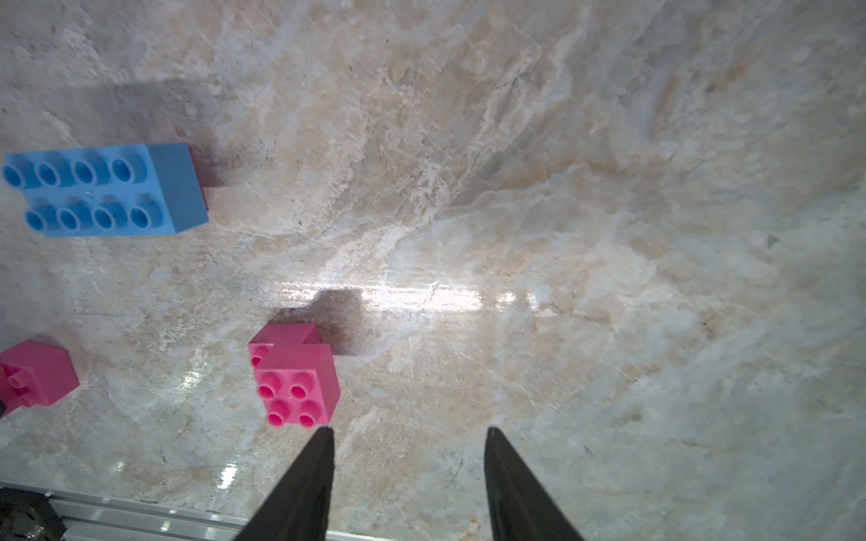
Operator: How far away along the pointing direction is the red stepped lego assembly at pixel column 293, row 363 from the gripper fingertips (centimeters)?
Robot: roughly 4.7 cm
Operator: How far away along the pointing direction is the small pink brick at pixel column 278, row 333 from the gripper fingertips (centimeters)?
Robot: roughly 7.3 cm
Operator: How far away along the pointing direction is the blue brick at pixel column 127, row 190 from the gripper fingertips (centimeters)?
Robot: roughly 5.3 cm
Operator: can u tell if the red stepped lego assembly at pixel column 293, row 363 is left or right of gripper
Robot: left
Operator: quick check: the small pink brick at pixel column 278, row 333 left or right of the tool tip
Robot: left
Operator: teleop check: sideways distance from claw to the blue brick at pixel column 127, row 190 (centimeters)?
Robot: left 11.0 cm
